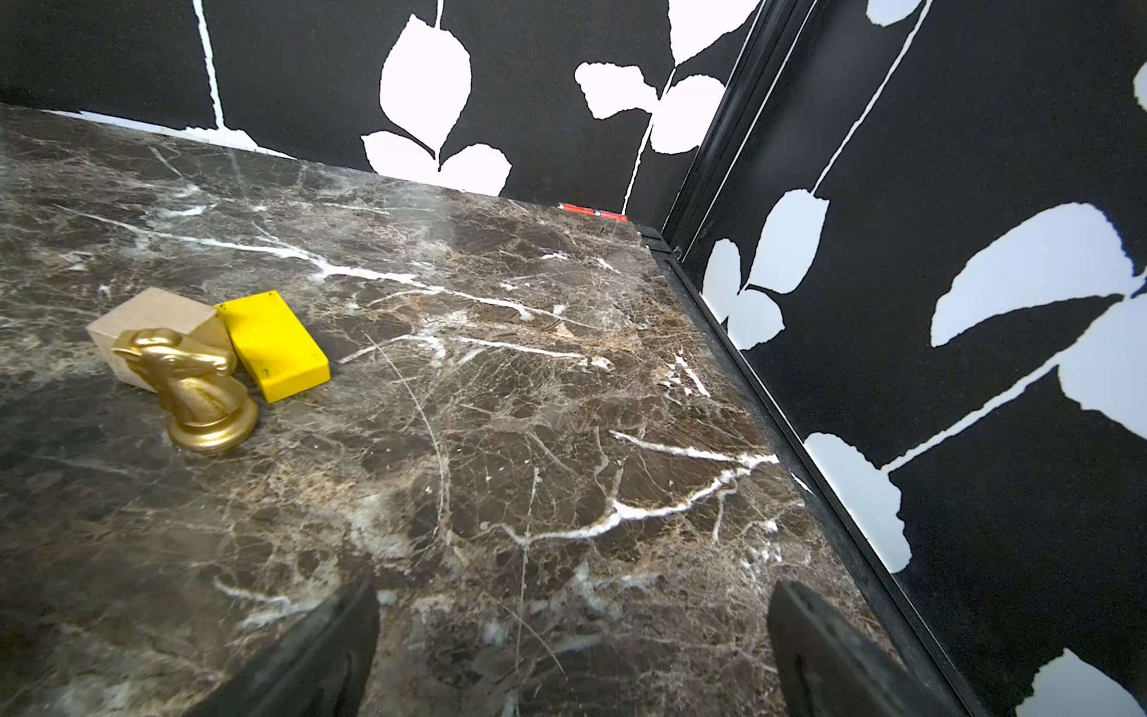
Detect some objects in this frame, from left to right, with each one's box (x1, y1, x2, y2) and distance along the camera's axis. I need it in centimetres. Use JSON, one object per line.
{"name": "beige wooden block", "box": [87, 287, 233, 391], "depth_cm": 17.3}
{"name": "gold chess knight", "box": [112, 328, 257, 454], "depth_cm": 16.0}
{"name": "yellow block", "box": [216, 290, 330, 403], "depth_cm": 19.5}

